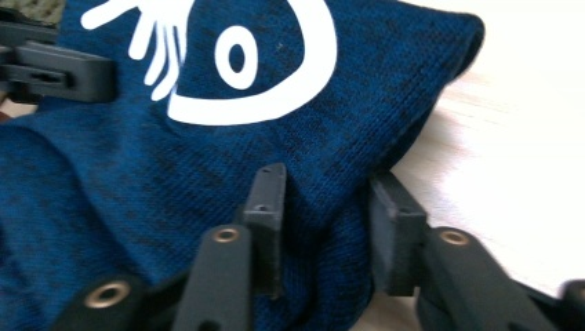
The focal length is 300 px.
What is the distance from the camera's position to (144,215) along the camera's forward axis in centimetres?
11.4

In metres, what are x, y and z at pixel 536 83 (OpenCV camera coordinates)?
(0.093, -0.031, 0.113)

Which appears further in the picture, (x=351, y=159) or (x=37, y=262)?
(x=37, y=262)

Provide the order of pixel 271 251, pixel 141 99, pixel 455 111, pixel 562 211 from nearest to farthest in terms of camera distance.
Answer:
1. pixel 271 251
2. pixel 562 211
3. pixel 455 111
4. pixel 141 99

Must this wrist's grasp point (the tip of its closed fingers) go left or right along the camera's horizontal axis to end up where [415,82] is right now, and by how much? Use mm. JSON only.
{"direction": "right", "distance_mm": 23}

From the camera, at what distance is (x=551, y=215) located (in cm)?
9.7

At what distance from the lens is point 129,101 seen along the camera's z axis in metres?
0.163

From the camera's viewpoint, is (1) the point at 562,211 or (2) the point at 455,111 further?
(2) the point at 455,111

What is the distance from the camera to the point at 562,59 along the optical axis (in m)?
0.113

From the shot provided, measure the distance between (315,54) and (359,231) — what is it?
58 mm

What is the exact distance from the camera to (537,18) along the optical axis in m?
0.123

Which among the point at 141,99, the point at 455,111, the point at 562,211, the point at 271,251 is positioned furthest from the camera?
the point at 141,99

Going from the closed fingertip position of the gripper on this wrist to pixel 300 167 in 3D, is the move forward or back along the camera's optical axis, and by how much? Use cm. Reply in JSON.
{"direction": "back", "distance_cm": 2.0}

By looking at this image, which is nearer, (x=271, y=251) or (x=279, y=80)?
(x=271, y=251)

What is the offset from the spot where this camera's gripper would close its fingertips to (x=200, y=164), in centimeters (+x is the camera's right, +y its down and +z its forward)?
(-4.5, -0.7, 0.6)

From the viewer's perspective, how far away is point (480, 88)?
0.120 meters

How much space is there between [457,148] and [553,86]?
0.041 metres

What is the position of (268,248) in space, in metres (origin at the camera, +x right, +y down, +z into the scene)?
(-0.005, 0.019, 0.069)

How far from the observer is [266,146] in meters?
0.106

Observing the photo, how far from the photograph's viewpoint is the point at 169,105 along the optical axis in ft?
0.473

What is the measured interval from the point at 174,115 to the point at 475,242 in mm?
127

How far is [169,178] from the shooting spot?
4.66 inches

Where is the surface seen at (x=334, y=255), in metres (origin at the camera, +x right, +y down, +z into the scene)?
(0.012, 0.026, 0.086)

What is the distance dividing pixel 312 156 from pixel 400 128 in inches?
1.03

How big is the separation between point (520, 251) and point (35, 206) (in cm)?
18.8

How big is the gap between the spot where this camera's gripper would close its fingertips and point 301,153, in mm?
22

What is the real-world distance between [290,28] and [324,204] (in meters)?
0.066
